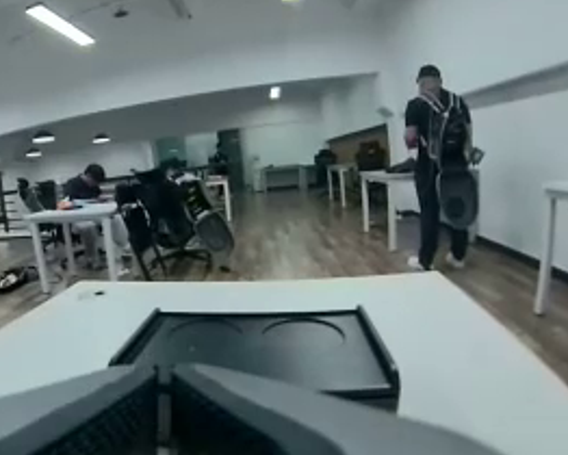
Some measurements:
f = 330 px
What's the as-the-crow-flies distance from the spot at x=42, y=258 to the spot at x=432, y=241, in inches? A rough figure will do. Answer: 135 inches
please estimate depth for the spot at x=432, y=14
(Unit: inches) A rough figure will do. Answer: 124 inches
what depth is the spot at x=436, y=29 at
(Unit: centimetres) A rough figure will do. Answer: 318 centimetres
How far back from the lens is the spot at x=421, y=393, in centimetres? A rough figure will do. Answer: 34 centimetres
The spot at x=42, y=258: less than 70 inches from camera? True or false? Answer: false
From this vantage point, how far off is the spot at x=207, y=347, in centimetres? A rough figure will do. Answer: 31 centimetres
